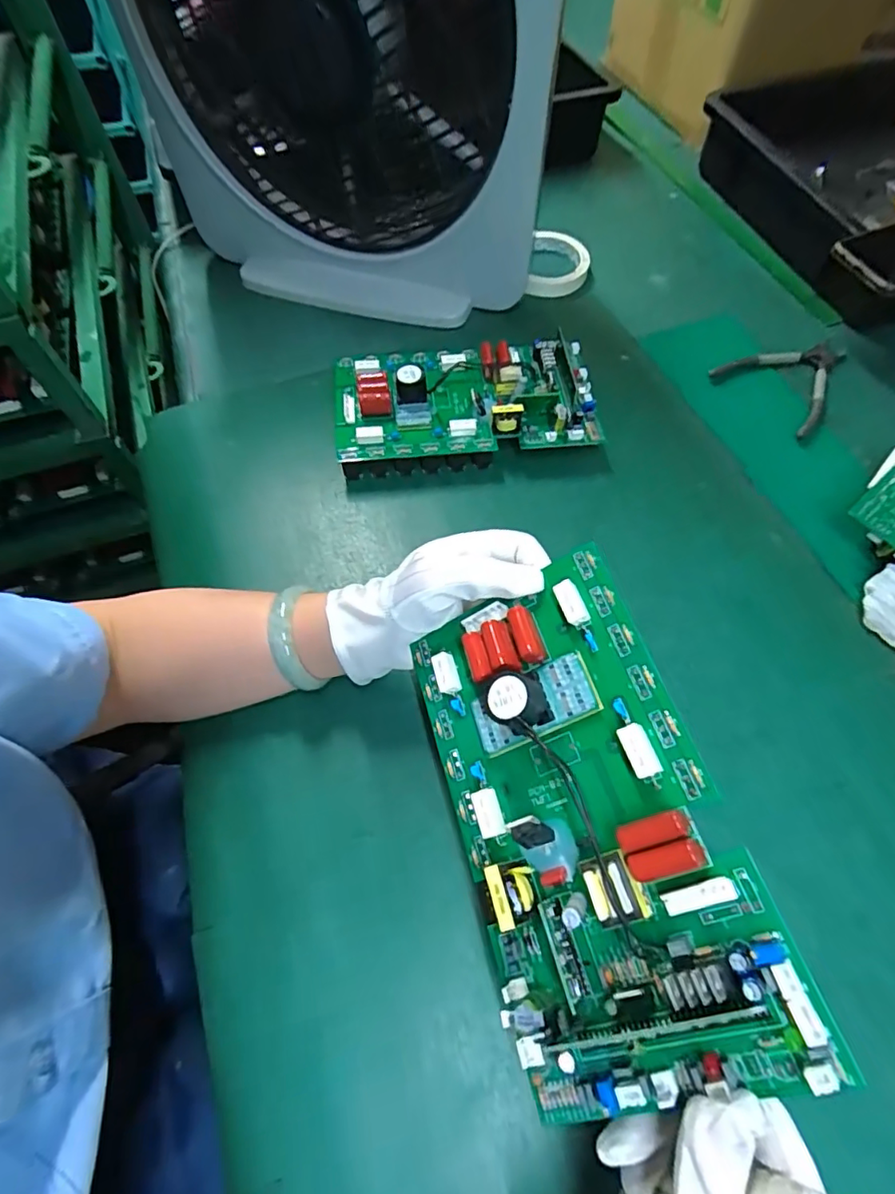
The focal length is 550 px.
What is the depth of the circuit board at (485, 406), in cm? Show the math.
Opposite edges: (334, 425), (594, 394)
Physical span parallel to the image plane ≈ 23.4 cm
Span in pixels = √((594 - 334)² + (425 - 394)²) = 262 px
Depth = focal length · physical span / span in pixels = 550 · 23.4 / 262 = 49.1 cm
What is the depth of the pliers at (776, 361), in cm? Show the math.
Opposite edges: (709, 370), (809, 439)
Physical span parallel to the image plane ≈ 12.1 cm
Span in pixels = √((809 - 709)² + (439 - 370)²) = 121 px
Depth = focal length · physical span / span in pixels = 550 · 12.1 / 121 = 55.0 cm
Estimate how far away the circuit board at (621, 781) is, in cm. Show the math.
Opposite edges: (559, 559), (828, 1096)
Physical span parallel to the image plane ≈ 27.3 cm
Span in pixels = √((828 - 559)² + (1096 - 559)²) = 601 px
Depth = focal length · physical span / span in pixels = 550 · 27.3 / 601 = 25.0 cm
